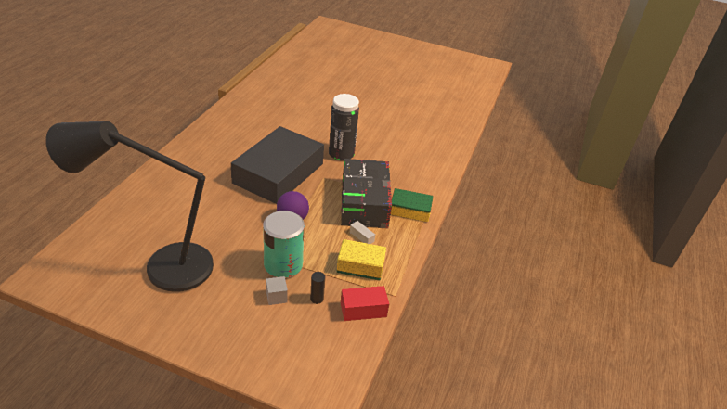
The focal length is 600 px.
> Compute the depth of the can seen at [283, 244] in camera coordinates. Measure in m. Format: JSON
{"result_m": 1.07}
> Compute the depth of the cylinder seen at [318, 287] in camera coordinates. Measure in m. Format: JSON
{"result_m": 1.07}
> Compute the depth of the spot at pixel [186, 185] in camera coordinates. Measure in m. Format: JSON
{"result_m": 1.31}
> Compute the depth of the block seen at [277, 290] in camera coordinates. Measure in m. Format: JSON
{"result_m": 1.07}
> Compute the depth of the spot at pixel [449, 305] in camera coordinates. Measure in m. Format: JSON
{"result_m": 2.10}
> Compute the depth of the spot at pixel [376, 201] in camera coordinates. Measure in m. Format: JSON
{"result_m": 1.23}
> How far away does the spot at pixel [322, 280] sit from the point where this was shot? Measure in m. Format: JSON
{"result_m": 1.06}
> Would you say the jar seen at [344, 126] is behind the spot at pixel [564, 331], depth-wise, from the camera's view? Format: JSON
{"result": false}
